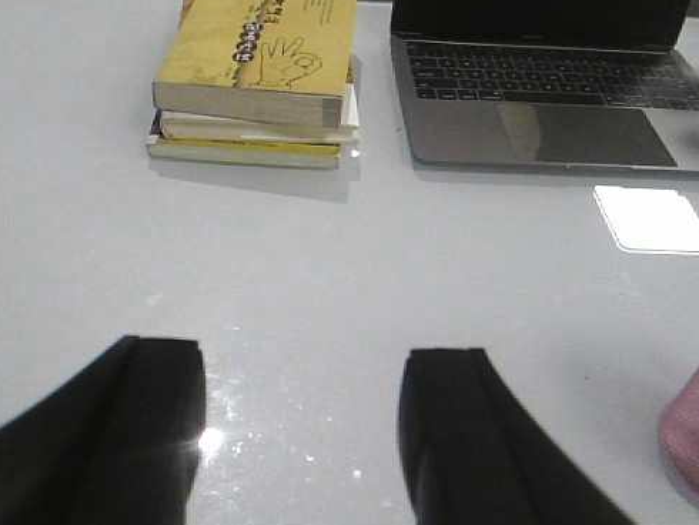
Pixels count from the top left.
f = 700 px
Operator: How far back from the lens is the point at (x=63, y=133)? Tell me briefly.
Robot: Around 0.561 m.
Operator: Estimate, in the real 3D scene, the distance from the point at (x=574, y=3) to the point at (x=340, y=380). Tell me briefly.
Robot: Somewhere around 0.497 m.
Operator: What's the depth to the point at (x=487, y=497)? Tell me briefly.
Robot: Roughly 0.081 m.
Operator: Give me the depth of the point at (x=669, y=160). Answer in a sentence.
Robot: I'd estimate 0.602 m.
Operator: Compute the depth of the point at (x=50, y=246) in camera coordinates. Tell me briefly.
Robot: Estimated at 0.472 m.
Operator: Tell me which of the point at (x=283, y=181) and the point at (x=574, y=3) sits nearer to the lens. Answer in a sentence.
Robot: I'd say the point at (x=283, y=181).
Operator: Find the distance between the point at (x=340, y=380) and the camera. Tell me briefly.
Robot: 0.420 m or so.
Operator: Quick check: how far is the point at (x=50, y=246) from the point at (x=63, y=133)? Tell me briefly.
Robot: Roughly 0.133 m in a straight line.
